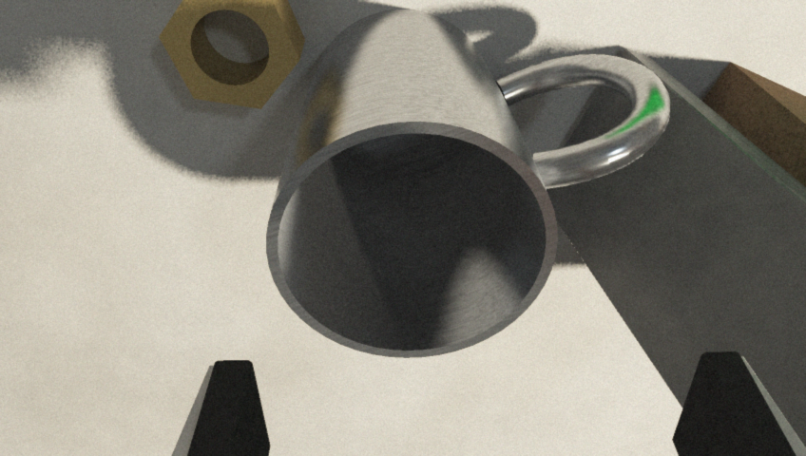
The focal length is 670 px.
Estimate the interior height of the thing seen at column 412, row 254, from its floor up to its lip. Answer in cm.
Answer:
9.2 centimeters
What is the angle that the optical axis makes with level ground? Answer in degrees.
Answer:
56°
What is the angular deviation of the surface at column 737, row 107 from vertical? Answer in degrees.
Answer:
0°
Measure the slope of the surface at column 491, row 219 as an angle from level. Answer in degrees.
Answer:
88°
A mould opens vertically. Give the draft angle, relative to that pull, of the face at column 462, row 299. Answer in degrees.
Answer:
1°
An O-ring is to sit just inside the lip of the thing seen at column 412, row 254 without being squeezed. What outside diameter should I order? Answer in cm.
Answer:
6.7 centimeters
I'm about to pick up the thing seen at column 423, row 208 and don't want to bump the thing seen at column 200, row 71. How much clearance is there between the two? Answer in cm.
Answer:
0.7 centimeters
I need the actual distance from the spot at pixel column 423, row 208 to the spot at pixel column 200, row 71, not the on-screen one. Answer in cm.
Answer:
8.9 centimeters
